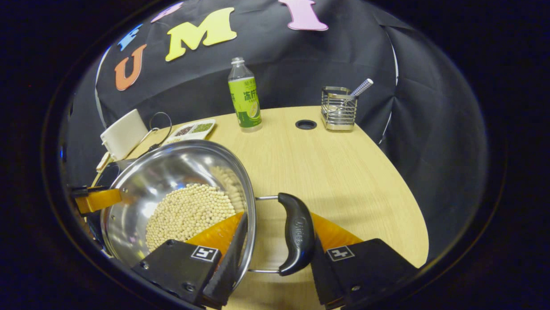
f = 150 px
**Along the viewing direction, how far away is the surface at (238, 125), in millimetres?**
408mm from the camera.

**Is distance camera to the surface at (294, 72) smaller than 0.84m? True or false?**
True

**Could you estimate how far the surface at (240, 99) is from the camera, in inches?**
12.0in or so.

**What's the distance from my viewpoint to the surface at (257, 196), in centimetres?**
About 20.4cm from the camera.

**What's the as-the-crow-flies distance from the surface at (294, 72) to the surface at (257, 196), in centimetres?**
That's roughly 55.5cm.

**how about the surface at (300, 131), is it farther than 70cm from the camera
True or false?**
False

